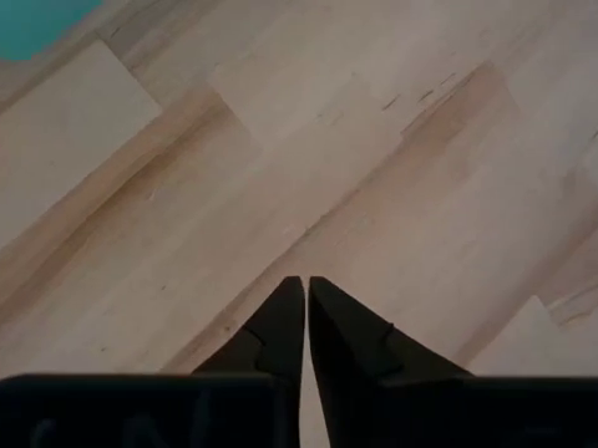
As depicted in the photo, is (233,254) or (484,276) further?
(484,276)

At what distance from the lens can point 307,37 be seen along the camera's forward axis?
0.20 metres

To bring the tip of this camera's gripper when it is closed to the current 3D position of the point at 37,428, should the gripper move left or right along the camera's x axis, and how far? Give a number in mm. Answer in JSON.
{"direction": "left", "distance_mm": 26}

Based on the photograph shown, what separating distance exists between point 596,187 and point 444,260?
0.12 meters

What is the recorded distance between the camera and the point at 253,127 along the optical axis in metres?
0.20

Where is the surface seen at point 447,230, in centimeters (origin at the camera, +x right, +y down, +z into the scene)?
(8.8, 0.4, 24.4)

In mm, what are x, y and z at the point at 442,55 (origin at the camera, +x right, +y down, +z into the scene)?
(80, -95, 231)

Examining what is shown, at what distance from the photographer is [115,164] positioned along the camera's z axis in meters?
0.18

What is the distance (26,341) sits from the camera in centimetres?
17.8

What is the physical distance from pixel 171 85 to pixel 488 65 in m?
0.18

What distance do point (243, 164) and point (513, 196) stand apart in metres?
0.17

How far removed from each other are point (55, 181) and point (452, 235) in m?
0.21

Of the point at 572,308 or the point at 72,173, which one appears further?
the point at 572,308

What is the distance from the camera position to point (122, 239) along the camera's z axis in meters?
0.19

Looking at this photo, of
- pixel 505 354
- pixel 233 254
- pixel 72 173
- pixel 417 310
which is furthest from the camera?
pixel 505 354

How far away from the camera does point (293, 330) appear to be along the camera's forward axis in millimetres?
74

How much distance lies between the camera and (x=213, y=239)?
0.20 meters

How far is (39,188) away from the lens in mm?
173

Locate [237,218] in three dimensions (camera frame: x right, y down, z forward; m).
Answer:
(-0.032, -0.003, 0.203)

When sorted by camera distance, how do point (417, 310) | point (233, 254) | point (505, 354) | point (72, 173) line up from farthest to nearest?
point (505, 354) > point (417, 310) > point (233, 254) > point (72, 173)

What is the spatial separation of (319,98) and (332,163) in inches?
1.34

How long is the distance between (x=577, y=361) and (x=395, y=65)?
0.24 m

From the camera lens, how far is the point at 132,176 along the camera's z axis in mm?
185

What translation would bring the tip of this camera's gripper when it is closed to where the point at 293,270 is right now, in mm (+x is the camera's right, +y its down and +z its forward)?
(-6, 5, 106)

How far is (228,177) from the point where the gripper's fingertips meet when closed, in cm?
10.7

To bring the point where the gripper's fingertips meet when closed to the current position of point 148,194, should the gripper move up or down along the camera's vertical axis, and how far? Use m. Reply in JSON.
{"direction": "up", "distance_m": 0.034}

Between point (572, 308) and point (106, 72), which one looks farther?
point (572, 308)
